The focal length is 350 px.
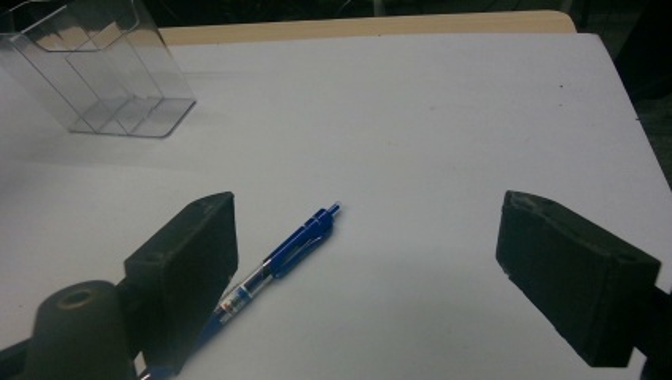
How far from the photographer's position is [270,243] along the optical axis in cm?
21.6

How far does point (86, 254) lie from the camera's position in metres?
0.235

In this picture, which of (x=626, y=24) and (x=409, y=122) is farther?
(x=626, y=24)

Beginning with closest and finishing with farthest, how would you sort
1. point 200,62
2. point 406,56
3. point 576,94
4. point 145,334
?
point 145,334, point 576,94, point 406,56, point 200,62

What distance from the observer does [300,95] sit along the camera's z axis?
0.317 meters

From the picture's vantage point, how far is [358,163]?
249mm

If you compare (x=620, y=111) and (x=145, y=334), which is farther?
(x=620, y=111)

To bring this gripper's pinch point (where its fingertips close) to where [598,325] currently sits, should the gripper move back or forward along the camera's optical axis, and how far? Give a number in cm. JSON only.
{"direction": "back", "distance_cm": 4.5}

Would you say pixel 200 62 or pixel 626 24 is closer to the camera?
pixel 200 62

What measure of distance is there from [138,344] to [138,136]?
0.302 metres

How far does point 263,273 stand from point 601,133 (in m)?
0.238

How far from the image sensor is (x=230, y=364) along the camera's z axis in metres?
0.172

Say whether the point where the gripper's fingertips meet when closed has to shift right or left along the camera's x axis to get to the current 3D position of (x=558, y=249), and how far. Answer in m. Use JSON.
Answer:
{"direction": "right", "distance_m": 0.041}

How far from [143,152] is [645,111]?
4.753ft

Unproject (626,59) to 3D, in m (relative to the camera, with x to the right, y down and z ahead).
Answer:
(0.861, -0.385, 1.011)

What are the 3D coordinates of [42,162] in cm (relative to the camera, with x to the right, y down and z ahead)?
(-27.2, -2.5, 31.7)

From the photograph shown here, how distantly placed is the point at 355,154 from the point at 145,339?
204mm

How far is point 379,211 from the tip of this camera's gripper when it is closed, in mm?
108

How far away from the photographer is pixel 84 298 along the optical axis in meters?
0.056

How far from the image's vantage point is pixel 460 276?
0.599 feet

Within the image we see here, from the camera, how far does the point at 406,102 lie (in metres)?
0.286

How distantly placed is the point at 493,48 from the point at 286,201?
240 millimetres

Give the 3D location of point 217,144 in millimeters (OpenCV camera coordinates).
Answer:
(-99, -38, 290)

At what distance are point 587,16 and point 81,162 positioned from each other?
1862mm

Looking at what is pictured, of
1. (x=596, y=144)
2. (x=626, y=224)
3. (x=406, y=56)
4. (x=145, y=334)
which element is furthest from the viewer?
(x=406, y=56)

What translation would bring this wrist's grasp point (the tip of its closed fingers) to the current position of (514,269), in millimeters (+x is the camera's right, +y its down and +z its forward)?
(39, 15, -20)

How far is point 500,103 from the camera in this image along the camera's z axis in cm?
26.6
